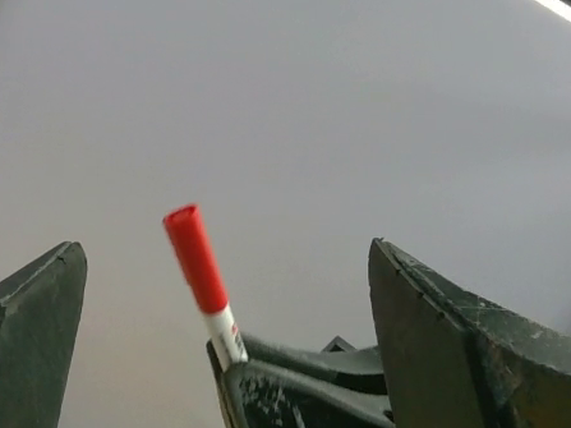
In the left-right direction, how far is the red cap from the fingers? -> left: 1.3 centimetres
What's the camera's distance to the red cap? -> about 17.3 centimetres
